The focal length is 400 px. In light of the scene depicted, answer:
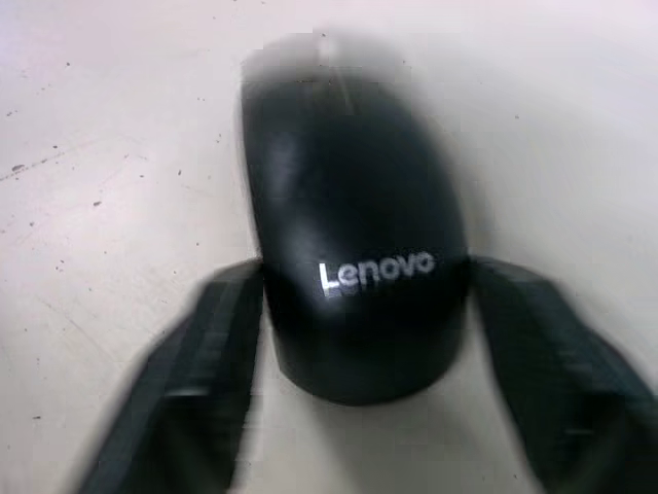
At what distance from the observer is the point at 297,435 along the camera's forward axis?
3.72 inches

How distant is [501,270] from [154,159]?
4.86 inches

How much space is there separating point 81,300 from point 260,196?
0.07 metres

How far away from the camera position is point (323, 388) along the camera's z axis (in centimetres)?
9.8

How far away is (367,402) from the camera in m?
0.10

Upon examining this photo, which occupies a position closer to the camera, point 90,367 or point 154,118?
point 90,367

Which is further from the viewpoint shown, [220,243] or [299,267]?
[220,243]

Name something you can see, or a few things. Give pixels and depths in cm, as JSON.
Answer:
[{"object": "cover", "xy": [355, 258], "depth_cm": 9.0}]

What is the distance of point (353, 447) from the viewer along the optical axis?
0.09 meters

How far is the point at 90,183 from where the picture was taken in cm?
14.4

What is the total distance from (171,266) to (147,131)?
6.3 centimetres

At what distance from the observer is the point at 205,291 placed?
7.9 cm

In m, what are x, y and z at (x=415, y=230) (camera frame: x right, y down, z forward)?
(0.020, -0.003, 0.093)

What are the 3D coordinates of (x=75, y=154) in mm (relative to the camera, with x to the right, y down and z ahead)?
(-96, -34, 152)

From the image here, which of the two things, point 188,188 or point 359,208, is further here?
point 188,188

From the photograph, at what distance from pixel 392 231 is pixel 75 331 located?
9.4cm

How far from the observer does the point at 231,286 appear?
3.16 inches

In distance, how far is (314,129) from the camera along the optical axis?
0.10m
